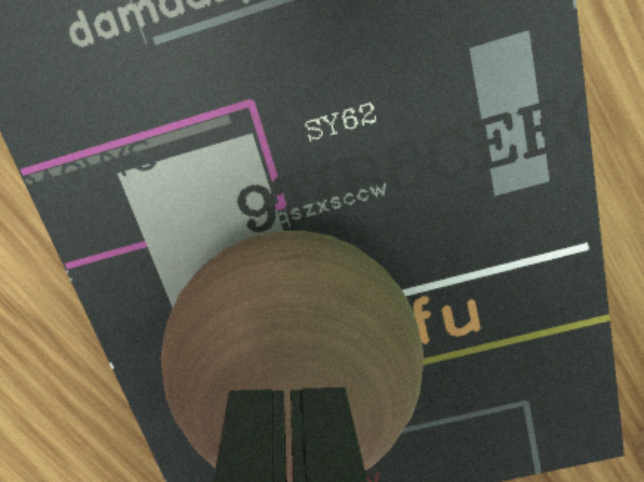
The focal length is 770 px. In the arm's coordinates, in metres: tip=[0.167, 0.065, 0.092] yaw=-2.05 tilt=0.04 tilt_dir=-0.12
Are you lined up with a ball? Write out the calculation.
Ball: pixel (292, 337)
Going straight down, the gripper lands at: (287, 310)
Gap right in the picture ~ 0.001 m
Gap up in the picture ~ -0.004 m
Picture right, in the arm's axes = (cos(yaw), sin(yaw)) = (cos(-2.05), sin(-2.05)) = (-0.461, -0.887)
Picture up, in the arm's axes = (-sin(yaw), cos(yaw)) = (0.887, -0.461)
Move = gap right * picture right + gap up * picture up = 0.001 * (-0.461, -0.887) + (-0.004) * (0.887, -0.461) = (-0.004, 0.001) m
Goal = tip + move = (0.167, 0.065) + (-0.004, 0.001) = (0.163, 0.066) m
Length of the move = sqrt((-0.004)**2 + 0.001**2) = 0.004 m
Lined up (within 0.02 m)? 0.004 < 0.02, so yes
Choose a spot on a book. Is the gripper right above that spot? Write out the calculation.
Book: pixel (324, 138)
Going straight down, the gripper lands at: (287, 310)
Gap right in the picture ~ 0.009 m
Gap up in the picture ~ 0.019 m
Picture right, in the arm's axes = (cos(yaw), sin(yaw)) = (cos(-2.05), sin(-2.05)) = (-0.461, -0.887)
Picture up, in the arm's axes = (-sin(yaw), cos(yaw)) = (0.887, -0.461)
Move = gap right * picture right + gap up * picture up = 0.009 * (-0.461, -0.887) + 0.019 * (0.887, -0.461) = (0.013, -0.017) m
Goal = tip + move = (0.167, 0.065) + (0.013, -0.017) = (0.180, 0.048) m
Length of the move = sqrt(0.013**2 + (-0.017)**2) = 0.021 m
Lined up (within 0.02 m)? 0.021 >= 0.02, so no
